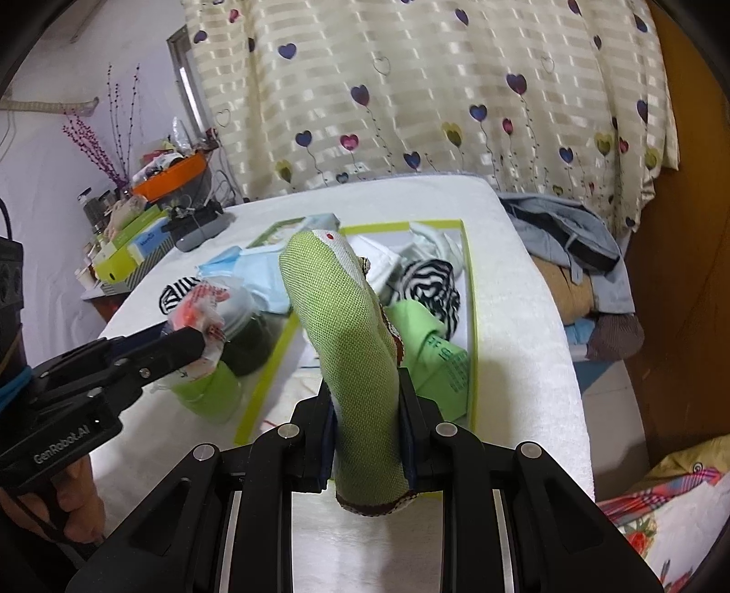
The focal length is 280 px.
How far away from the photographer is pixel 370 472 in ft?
0.28

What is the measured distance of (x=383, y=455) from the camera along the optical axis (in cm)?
8.6

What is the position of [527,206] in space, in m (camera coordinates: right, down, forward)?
(0.390, -0.234, 0.555)

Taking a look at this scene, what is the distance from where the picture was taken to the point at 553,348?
192 millimetres

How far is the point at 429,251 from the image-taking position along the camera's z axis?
24.0 centimetres

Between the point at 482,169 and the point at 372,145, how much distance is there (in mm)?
309

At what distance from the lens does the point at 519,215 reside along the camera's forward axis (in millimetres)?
576

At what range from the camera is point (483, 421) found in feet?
0.55

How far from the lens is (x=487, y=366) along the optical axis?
0.652 ft

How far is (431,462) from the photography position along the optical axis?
0.07 m

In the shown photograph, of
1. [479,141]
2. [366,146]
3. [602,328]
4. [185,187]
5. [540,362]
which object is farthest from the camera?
[185,187]

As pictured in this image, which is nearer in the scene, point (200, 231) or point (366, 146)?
point (200, 231)

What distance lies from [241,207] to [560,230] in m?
0.77

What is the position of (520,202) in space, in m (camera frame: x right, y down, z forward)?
(0.384, -0.251, 0.573)

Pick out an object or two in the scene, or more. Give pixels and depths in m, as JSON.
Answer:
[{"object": "green plush", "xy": [351, 347], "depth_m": 0.091}]

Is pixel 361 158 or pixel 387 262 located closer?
pixel 387 262

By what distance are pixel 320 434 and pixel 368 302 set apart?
0.05m
